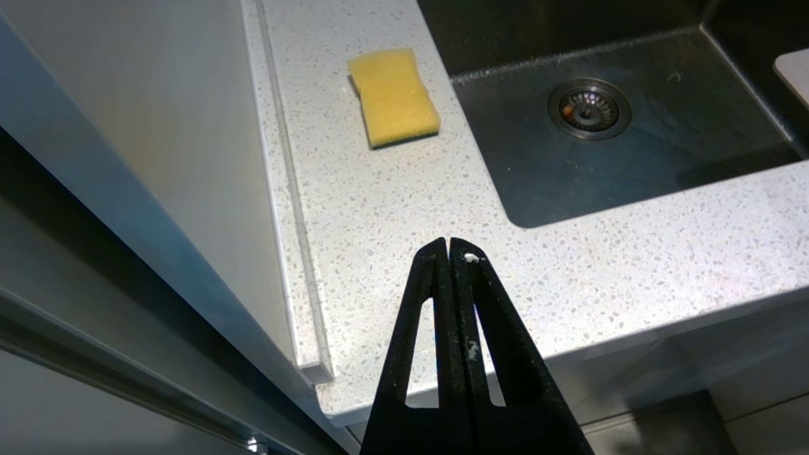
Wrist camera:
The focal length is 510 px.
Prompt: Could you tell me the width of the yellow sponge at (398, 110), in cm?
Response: 5.5 cm

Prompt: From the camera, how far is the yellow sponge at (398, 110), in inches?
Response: 16.5 in

